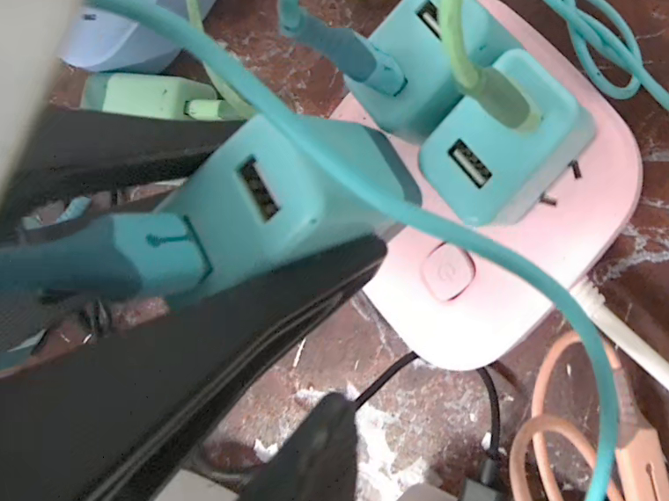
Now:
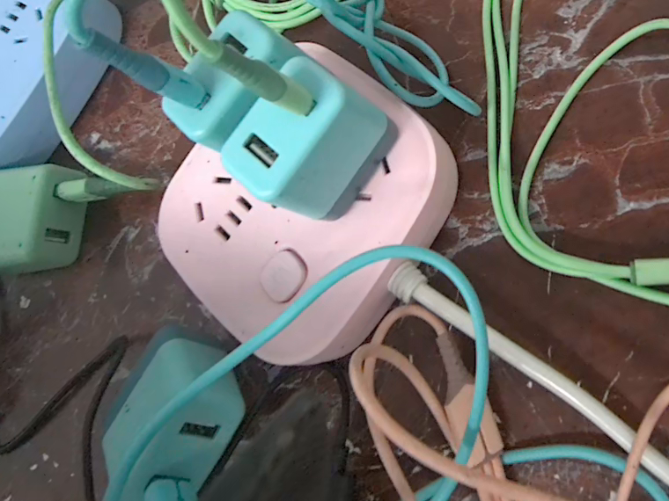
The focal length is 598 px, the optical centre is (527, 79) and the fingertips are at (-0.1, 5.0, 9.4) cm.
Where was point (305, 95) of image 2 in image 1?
[535, 113]
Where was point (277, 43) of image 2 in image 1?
[488, 28]
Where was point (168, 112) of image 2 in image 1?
[356, 87]
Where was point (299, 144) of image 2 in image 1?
[517, 166]
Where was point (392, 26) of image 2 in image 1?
out of view
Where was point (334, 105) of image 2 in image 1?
[565, 126]
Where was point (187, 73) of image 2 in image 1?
[385, 52]
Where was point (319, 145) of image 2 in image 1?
[536, 168]
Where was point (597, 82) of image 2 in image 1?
out of view
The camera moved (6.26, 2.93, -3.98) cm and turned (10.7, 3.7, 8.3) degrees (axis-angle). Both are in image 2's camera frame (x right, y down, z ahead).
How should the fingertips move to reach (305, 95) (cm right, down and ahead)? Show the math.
Same point in image 1: (535, 113)
Lens distortion: small
Without the rotation = (535, 113) rotated by (-10.7, -3.7, -8.3) degrees = (509, 229)
Disparity in x = 509 - 305 = 204 px
Pixels from centre = 509 - 527 = -18 px
Depth = (focal length · move right - pixels from centre · move ahead) / disparity = (598 · 6.26 - (-18) · (-3.98)) / 204 = (3743.48 - 71.64) / 204 = 3671.84 / 204 = 18.0 cm
Right of the camera = (x - centre x) · depth / focal length = (305 - 527) · 18.0 / 598 = -6.7 cm
Down from the camera = (y - centre y) · depth / focal length = (95 - 79) · 18.0 / 598 = 0.5 cm
Offset = (right, down, depth) - fingertips = (-6.7, 0.5, 18.0) - (-0.1, 5.0, 9.4) = (-6.6, -4.5, 8.6) cm
Would closing now pinch that exact spot? no
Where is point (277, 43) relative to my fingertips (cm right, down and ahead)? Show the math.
Same point in image 1: (488, 28)
Lens distortion: small
Without the rotation = (488, 28) rotated by (-10.7, -3.7, -8.3) degrees = (450, 149)
Disparity in x = 450 - 277 = 173 px
Pixels from centre = 450 - 527 = -77 px
Depth = (focal length · move right - pixels from centre · move ahead) / disparity = (598 · 6.26 - (-77) · (-3.98)) / 173 = (3743.48 - 306.46) / 173 = 3437.02 / 173 = 19.9 cm
Right of the camera = (x - centre x) · depth / focal length = (277 - 527) · 19.9 / 598 = -8.3 cm
Down from the camera = (y - centre y) · depth / focal length = (43 - 79) · 19.9 / 598 = -1.2 cm
Offset = (right, down, depth) - fingertips = (-8.3, -1.2, 19.9) - (-0.1, 5.0, 9.4) = (-8.2, -6.2, 10.5) cm
Would closing now pinch that exact spot? no
